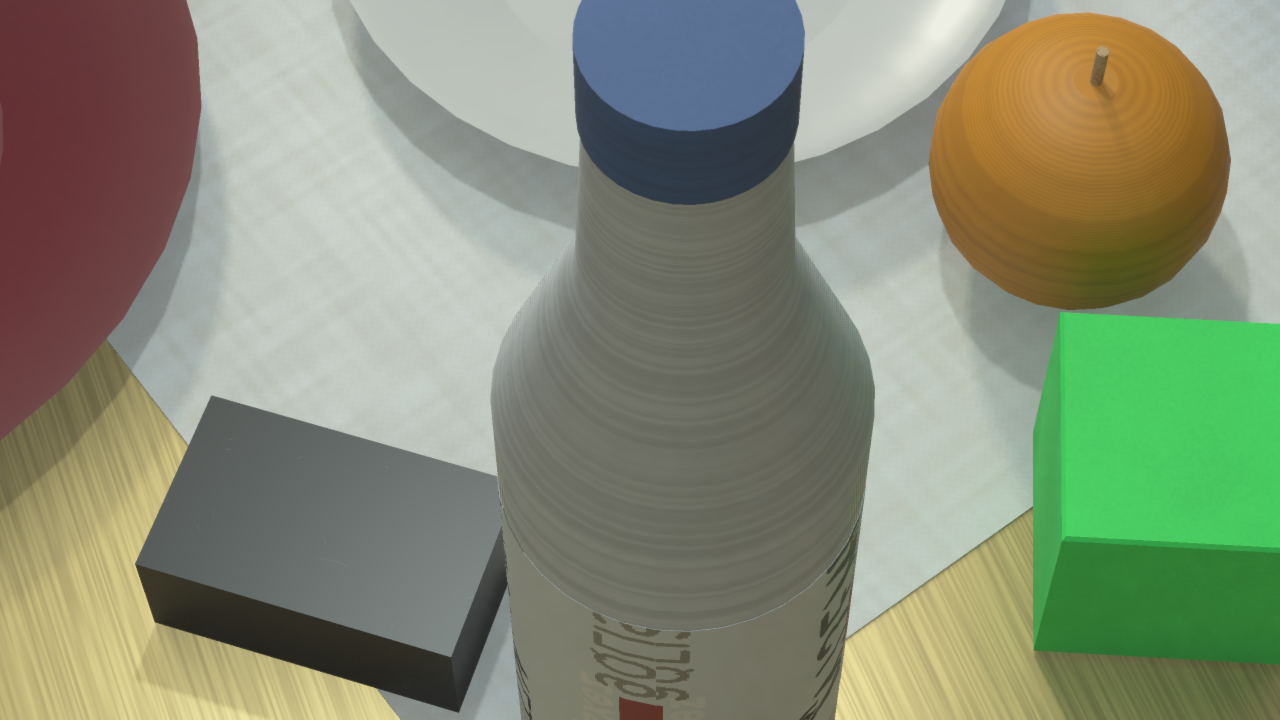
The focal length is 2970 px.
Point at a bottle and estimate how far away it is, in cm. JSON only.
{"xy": [682, 393], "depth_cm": 42.6}
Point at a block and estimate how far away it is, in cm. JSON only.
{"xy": [329, 553], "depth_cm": 57.4}
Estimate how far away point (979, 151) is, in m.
0.596
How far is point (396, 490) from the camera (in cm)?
58.1
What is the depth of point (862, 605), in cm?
59.7
